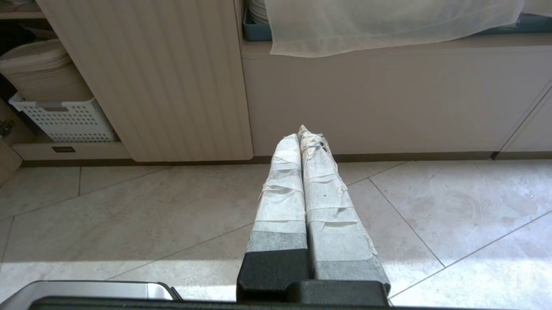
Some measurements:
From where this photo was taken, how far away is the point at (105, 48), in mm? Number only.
637

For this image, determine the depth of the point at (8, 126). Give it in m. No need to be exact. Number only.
0.89

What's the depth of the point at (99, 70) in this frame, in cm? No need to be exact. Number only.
68

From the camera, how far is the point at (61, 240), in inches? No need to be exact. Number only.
31

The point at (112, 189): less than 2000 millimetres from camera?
yep

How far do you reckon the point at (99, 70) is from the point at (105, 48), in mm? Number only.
72

